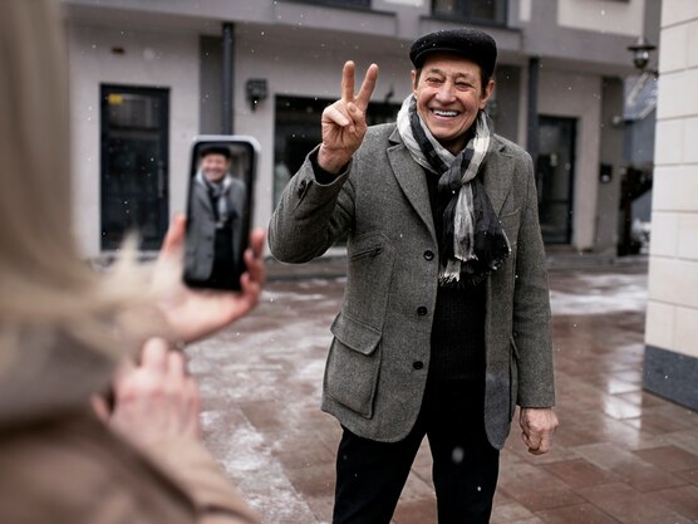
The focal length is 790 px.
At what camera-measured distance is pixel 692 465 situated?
187 inches

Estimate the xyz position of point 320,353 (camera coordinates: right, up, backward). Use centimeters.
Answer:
(-27, -88, -756)

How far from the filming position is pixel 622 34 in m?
16.7

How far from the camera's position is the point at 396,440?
96.7 inches

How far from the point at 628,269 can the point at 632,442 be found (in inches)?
449

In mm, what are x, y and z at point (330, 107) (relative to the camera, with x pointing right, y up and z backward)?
(-50, 424, -2157)

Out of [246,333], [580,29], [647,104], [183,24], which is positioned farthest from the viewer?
[647,104]

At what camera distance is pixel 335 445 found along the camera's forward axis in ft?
16.3

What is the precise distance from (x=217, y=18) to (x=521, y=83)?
706 cm

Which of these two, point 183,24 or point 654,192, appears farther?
point 183,24

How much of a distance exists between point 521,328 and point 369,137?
0.84 meters

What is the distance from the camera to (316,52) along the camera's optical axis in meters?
15.2

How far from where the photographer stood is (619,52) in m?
16.6

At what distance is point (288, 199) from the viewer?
2.34m

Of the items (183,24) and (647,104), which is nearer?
(183,24)

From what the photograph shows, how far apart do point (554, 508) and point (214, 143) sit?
3443mm

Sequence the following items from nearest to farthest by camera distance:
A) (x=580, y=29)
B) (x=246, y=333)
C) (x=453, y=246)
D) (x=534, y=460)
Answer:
(x=453, y=246)
(x=534, y=460)
(x=246, y=333)
(x=580, y=29)

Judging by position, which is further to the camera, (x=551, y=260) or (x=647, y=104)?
(x=647, y=104)

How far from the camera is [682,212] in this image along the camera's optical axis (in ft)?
19.5

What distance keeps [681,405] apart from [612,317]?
4034 mm

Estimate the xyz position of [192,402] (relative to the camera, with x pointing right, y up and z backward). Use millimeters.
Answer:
(-216, -194, -1090)

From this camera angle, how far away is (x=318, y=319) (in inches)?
372

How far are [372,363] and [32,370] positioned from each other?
181 centimetres
